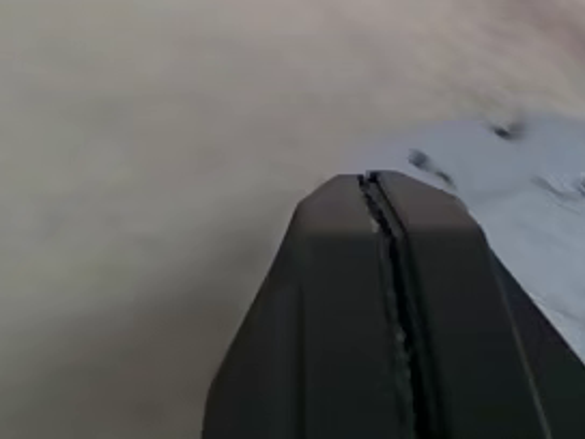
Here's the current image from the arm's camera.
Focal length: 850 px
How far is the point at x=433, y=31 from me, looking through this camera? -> 9.5 inches
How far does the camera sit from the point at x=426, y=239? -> 2.9 inches
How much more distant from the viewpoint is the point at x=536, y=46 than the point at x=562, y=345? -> 7.2 inches
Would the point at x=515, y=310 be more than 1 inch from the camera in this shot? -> Yes
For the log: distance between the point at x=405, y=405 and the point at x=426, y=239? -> 0.7 inches
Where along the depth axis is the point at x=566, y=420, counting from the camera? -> 2.5 inches
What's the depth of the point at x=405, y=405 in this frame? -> 2.5 inches
